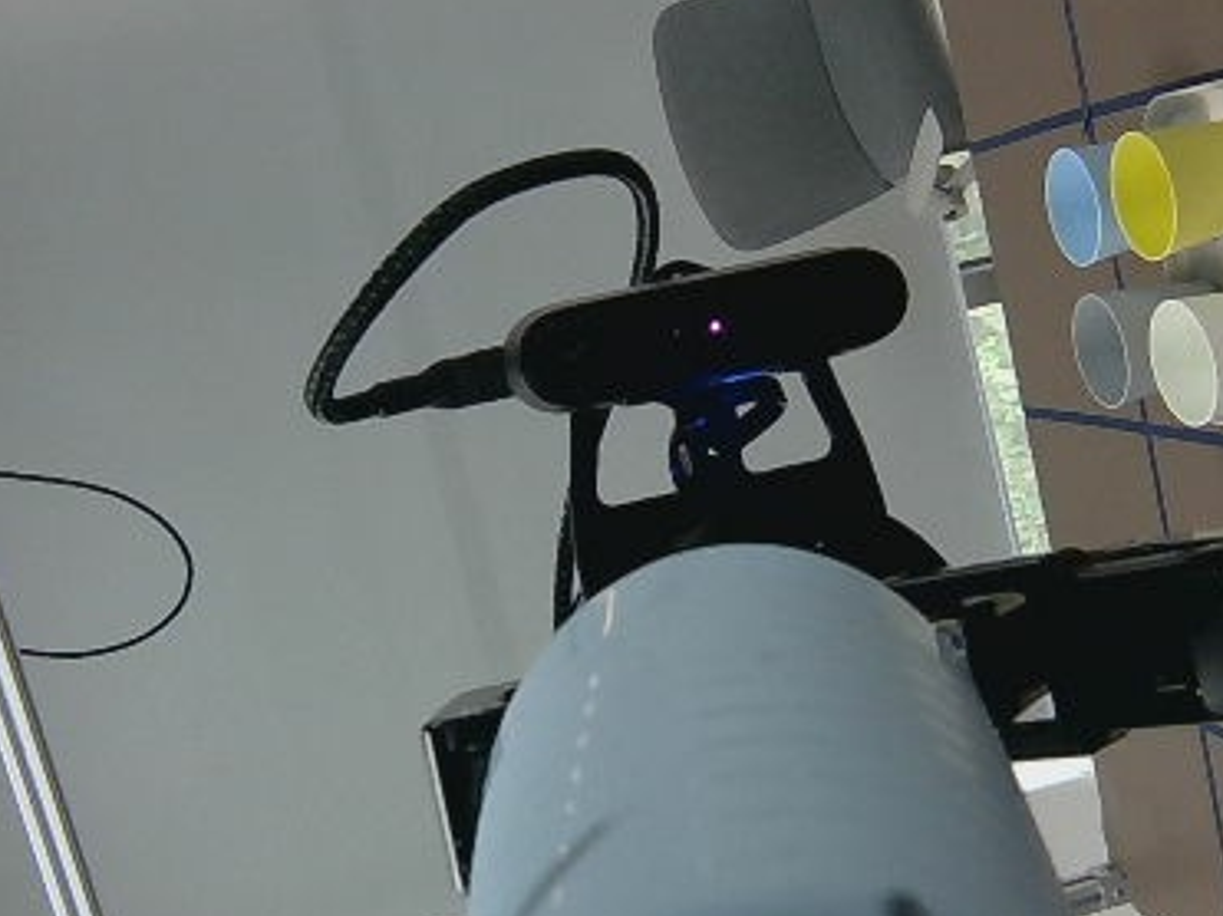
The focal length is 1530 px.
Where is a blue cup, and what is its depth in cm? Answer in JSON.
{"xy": [1076, 176], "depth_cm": 98.2}
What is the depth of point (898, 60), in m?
2.167
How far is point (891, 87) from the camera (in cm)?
217.6
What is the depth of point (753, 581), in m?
0.178
